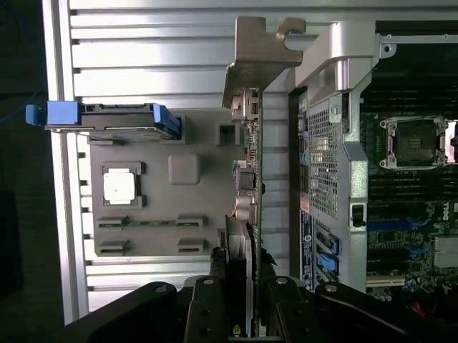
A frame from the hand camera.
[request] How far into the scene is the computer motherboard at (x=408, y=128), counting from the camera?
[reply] Roughly 15.5 in.
